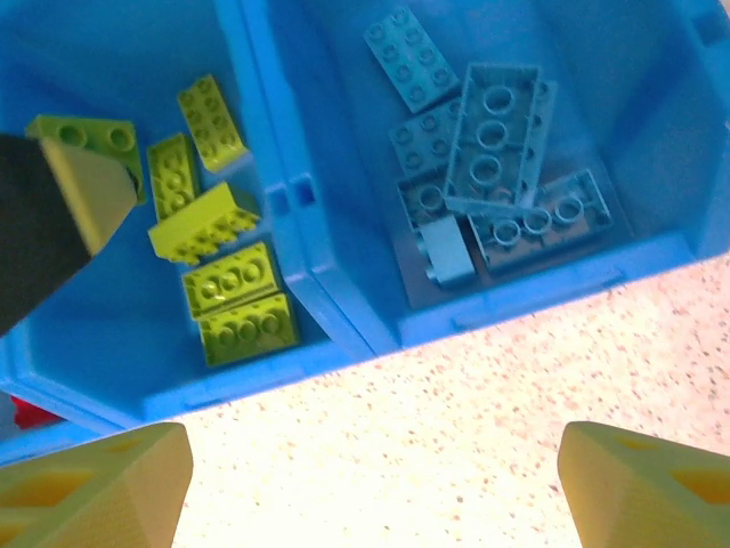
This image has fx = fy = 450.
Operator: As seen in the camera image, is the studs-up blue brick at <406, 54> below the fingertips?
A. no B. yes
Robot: A.
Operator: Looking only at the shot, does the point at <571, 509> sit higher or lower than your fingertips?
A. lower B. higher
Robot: A.
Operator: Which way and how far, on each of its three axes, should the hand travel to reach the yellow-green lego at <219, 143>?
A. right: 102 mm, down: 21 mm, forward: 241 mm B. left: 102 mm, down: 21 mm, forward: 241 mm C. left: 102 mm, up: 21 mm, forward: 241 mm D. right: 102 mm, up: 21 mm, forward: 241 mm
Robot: C.
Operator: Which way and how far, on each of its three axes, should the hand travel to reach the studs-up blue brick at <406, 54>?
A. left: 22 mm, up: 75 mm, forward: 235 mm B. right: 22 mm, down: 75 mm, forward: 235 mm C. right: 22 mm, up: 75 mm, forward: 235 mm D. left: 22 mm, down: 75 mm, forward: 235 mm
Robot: C.
